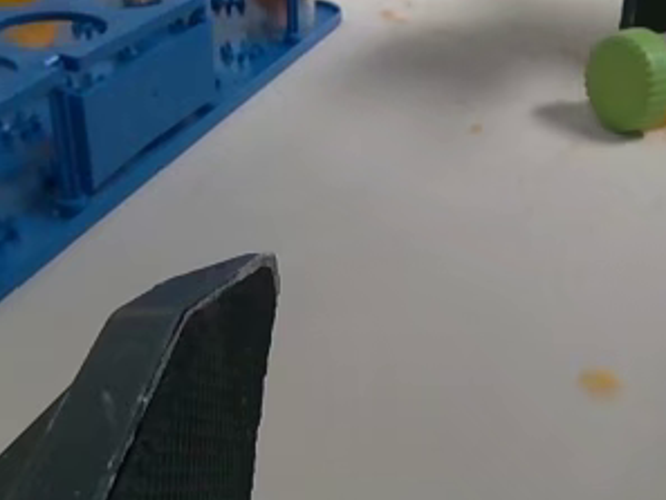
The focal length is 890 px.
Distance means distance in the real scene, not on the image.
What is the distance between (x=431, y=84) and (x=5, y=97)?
0.547ft

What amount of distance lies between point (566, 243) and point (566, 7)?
219 mm

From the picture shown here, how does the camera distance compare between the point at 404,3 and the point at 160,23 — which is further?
the point at 404,3

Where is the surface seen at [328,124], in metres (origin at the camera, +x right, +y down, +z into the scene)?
(-0.001, -0.042, 0.295)

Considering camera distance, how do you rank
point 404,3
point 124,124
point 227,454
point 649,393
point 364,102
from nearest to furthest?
1. point 227,454
2. point 649,393
3. point 124,124
4. point 364,102
5. point 404,3

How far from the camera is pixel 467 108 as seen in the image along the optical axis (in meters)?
0.31

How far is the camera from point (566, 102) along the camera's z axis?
313 mm

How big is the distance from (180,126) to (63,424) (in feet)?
0.71

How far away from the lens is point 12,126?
0.25 meters

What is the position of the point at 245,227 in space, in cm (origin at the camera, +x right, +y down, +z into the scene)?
(-2.3, -0.6, 23.8)

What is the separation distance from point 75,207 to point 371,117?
0.11 meters

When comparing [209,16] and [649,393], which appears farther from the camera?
[209,16]

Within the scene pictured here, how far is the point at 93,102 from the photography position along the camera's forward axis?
0.23m

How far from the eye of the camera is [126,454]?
66mm

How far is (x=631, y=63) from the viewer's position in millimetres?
280

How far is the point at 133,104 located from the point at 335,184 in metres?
0.06

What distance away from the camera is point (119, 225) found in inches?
9.41

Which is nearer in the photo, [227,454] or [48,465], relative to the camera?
[48,465]

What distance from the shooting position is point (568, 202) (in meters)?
0.25

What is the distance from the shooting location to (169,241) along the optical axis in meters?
0.23

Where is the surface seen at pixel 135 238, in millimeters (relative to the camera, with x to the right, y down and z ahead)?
(-50, -3, 234)

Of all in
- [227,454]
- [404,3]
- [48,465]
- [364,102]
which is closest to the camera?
[48,465]

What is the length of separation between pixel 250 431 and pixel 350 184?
169 mm
